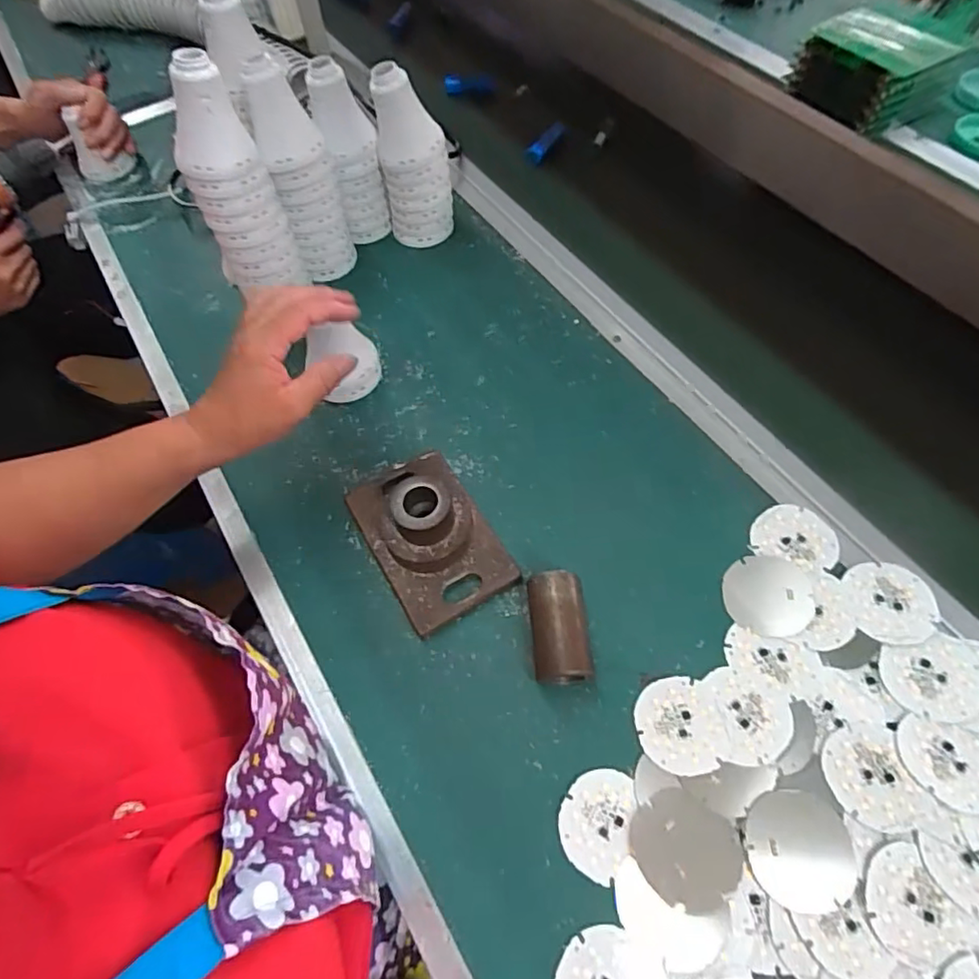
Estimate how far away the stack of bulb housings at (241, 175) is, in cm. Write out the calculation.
Edge pixels: (173, 51), (279, 285)
True size ≈ 22.5 cm
Size in pixels = √((279 - 173)² + (285 - 51)²) = 257 px
Focal length ≈ 590 px
Depth = focal length · true size / size in pixels = 590 · 22.5 / 257 = 51.7 cm
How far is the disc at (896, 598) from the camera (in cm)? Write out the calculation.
Edge pixels: (844, 602), (936, 602)
True size ≈ 6.5 cm
Size in pixels = 936 - 844 = 92 px
Depth = focal length · true size / size in pixels = 590 · 6.5 / 92 = 41.7 cm
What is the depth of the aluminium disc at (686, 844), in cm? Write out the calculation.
Edge pixels: (633, 815), (735, 890)
True size ≈ 7.6 cm
Size in pixels = √((735 - 633)² + (890 - 815)²) = 127 px
Depth = focal length · true size / size in pixels = 590 · 7.6 / 127 = 35.3 cm
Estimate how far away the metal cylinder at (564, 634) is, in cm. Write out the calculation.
Edge pixels: (550, 570), (565, 684)
True size ≈ 7.9 cm
Size in pixels = √((565 - 550)² + (684 - 570)²) = 115 px
Depth = focal length · true size / size in pixels = 590 · 7.9 / 115 = 40.5 cm
